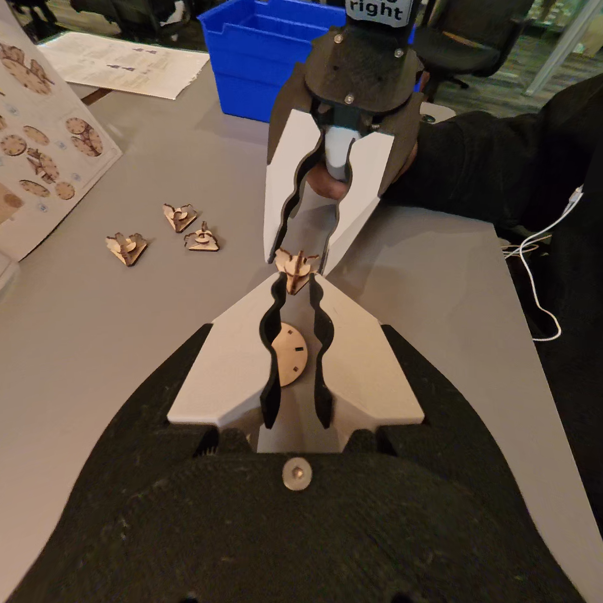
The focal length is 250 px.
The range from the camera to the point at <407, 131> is 162 millimetres.
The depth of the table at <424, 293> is 248 millimetres.
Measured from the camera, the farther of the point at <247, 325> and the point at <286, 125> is the point at <286, 125>.
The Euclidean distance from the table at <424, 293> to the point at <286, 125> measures 188 millimetres.
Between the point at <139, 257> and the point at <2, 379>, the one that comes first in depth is the point at <2, 379>.
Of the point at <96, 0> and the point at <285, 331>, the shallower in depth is the point at <285, 331>.
